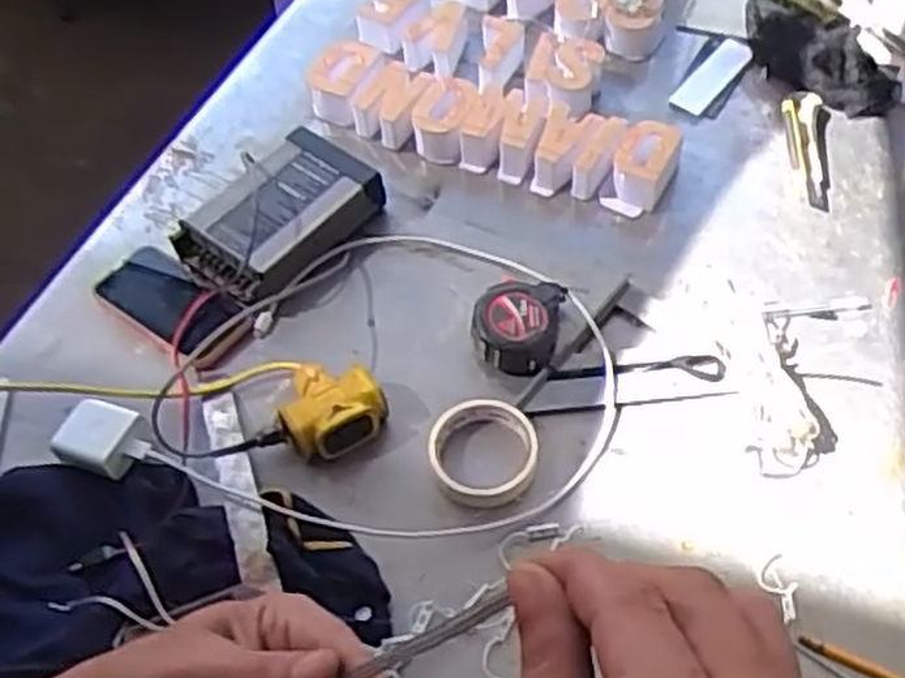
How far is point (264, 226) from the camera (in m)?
0.91
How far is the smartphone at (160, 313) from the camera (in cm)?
90.3
